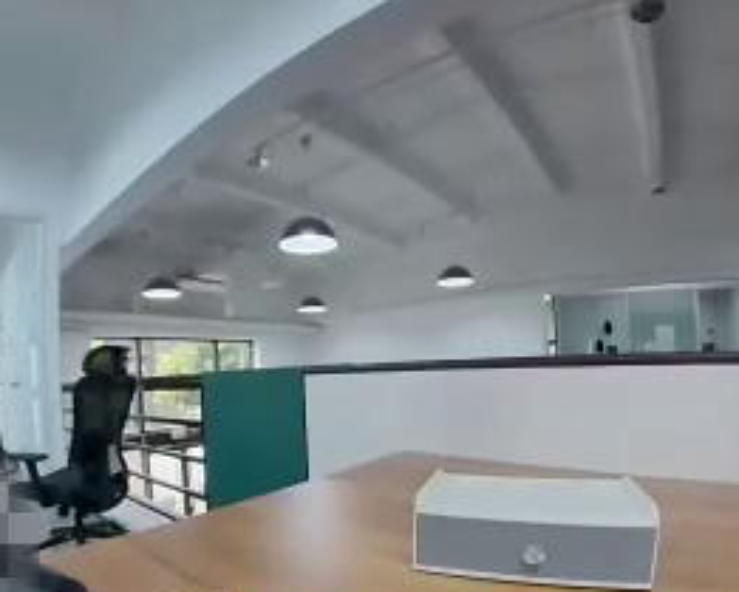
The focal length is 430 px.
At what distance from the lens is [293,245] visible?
3.813 m

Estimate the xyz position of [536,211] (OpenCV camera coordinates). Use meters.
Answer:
(2.190, -1.156, 5.655)

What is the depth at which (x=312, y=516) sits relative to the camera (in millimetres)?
569

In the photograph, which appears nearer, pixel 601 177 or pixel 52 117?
pixel 52 117

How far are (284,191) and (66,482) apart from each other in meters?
4.047

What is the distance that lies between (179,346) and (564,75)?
5.033m

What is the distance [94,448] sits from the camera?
184.4 cm

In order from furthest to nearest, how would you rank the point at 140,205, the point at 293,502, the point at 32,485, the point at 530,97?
the point at 530,97 → the point at 140,205 → the point at 32,485 → the point at 293,502

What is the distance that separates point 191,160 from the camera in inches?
87.48

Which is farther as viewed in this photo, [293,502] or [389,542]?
[293,502]

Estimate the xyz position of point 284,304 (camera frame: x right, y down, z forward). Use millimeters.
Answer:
(-1135, 98, 5733)

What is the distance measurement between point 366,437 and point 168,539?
2.432 ft

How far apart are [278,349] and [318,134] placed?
2.720 m

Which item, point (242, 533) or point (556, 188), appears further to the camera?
point (556, 188)

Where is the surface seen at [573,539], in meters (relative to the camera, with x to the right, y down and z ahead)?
(0.204, 0.225, 0.356)

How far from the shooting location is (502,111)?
4336 mm

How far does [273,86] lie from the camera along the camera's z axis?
1.751 meters

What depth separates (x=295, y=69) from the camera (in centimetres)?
166.1

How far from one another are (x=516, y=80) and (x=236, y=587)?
4511mm

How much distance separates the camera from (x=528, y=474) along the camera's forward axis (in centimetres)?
81.2

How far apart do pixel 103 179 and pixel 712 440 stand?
339.2 centimetres

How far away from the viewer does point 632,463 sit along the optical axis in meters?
0.772

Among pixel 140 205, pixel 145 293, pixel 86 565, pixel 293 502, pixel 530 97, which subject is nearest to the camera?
pixel 86 565
